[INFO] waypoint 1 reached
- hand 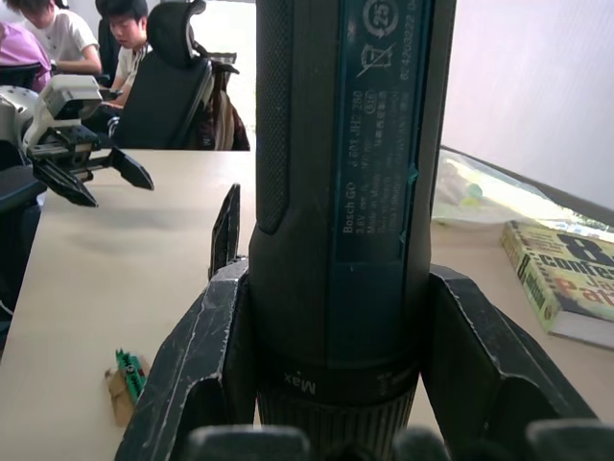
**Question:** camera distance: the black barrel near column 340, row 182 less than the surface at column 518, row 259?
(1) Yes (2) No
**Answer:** (1) Yes

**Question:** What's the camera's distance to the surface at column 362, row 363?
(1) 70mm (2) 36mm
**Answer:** (1) 70mm

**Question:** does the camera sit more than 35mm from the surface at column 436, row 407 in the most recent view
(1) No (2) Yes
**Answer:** (2) Yes

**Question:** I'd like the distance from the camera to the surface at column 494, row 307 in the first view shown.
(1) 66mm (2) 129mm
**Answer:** (1) 66mm

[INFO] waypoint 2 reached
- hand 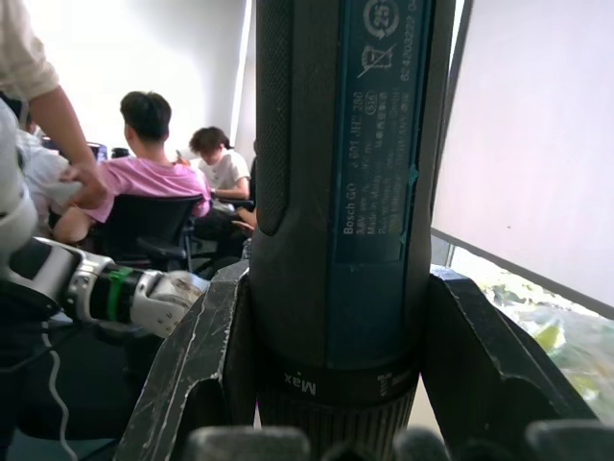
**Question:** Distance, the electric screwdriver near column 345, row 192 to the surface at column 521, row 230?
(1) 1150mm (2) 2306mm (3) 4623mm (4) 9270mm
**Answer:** (1) 1150mm

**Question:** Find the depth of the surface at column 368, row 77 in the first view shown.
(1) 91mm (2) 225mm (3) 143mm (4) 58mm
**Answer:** (4) 58mm

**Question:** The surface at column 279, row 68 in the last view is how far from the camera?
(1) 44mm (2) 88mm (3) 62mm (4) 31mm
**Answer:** (3) 62mm

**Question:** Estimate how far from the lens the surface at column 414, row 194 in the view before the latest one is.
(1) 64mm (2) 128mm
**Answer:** (1) 64mm

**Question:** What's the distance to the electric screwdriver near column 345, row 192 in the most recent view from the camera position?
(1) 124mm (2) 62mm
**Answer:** (2) 62mm

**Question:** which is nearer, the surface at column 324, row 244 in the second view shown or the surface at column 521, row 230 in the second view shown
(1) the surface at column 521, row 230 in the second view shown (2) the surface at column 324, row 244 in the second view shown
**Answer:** (2) the surface at column 324, row 244 in the second view shown

